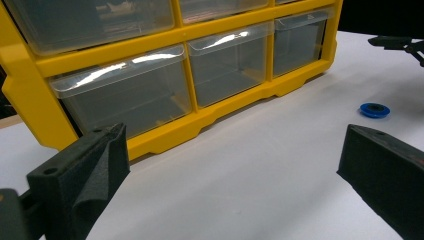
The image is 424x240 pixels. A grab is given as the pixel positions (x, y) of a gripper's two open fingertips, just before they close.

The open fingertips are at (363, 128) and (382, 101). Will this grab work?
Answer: Yes

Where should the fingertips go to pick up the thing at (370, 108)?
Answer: [[349, 108], [400, 119]]

